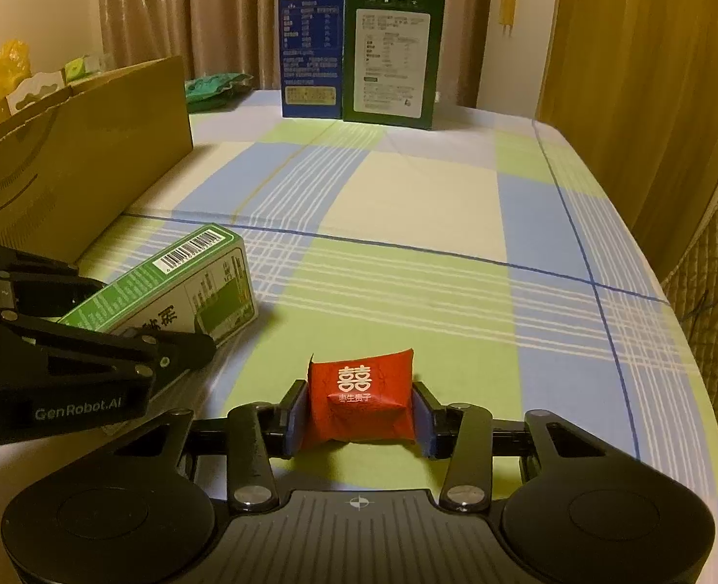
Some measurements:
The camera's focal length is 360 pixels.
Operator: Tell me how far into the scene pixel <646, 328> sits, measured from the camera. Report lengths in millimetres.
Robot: Its depth is about 212 mm.
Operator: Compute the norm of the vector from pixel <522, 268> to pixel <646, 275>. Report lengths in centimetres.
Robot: Close to 14.0 cm.
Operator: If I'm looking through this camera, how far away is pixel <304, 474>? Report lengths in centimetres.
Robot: It's 14.5 cm away.
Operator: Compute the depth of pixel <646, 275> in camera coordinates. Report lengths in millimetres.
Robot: Its depth is about 258 mm.
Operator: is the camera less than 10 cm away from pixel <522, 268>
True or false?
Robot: False.
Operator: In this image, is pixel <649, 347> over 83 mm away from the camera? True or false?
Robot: True.
